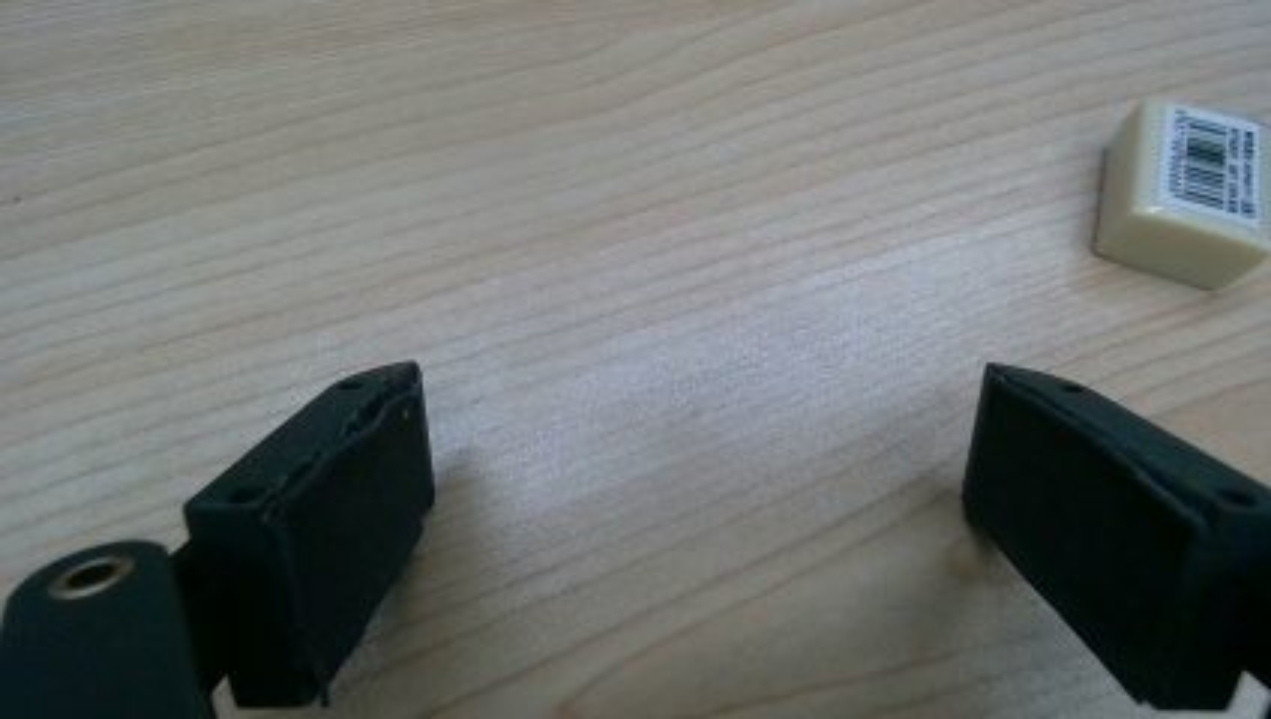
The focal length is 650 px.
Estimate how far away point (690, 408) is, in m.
0.109
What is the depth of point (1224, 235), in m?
0.109
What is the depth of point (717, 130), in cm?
13.9
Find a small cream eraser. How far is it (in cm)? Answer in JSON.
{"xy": [1185, 226], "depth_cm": 11.1}
